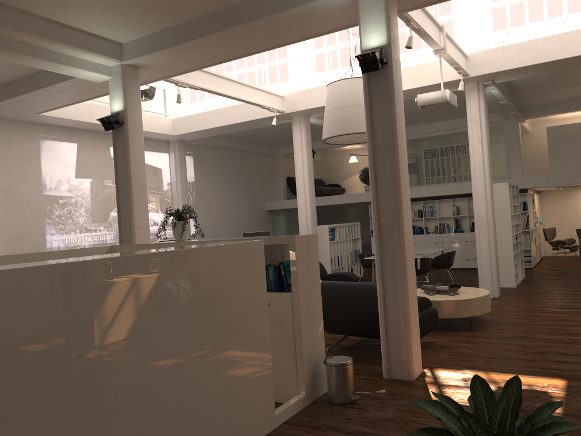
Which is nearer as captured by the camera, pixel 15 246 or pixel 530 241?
pixel 15 246

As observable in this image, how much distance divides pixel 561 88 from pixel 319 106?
7.12 meters

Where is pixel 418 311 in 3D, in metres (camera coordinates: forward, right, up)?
(7.62, 1.92, -1.39)

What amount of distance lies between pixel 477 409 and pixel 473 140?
9.42 m

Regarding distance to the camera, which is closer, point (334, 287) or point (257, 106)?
point (334, 287)

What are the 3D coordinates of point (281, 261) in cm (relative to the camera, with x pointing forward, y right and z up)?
(638, -11, -54)

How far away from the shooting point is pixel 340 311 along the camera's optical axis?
300 inches

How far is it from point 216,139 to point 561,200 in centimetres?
1365

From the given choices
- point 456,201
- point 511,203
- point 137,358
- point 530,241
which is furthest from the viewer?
point 456,201

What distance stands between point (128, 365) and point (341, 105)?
23.7ft

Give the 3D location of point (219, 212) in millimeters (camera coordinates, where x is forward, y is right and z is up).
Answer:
(18912, -2623, 213)

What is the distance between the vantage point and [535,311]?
9992 millimetres

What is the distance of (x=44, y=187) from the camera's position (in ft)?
42.5

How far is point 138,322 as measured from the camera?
12.3 ft

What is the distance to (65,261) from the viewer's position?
3.35m

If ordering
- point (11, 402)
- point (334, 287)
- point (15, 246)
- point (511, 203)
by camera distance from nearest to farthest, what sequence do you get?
point (11, 402) < point (334, 287) < point (15, 246) < point (511, 203)

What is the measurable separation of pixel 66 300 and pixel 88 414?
2.53 feet

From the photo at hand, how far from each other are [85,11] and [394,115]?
4734 mm

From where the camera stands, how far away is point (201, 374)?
14.1 ft

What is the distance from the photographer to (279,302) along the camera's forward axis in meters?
5.86

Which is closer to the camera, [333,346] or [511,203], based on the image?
[333,346]

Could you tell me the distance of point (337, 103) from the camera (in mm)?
9813

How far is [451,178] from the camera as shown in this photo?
1862cm
